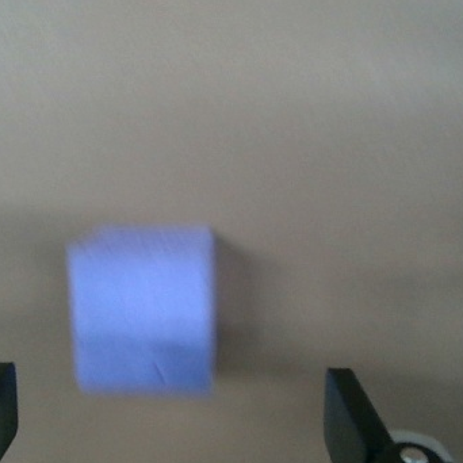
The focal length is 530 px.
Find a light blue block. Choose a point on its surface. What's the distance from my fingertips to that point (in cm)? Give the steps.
Where the fingertips would meet: at (171, 393), depth ≈ 16.4 cm
Light blue block: at (141, 280), depth ≈ 22.0 cm
Forward = object depth - fingertip depth = 22.0 - 16.4 = 5.6 cm
Right of the fingertips ≈ -1.6 cm
Down from the fingertips ≈ -2.6 cm
Total distance = √(forward² + right² + down²) = √(5.6² + (-1.6)² + (-2.6)²) = 6.4 cm
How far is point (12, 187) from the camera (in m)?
0.281
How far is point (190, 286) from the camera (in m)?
0.219
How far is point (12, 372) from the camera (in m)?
0.152
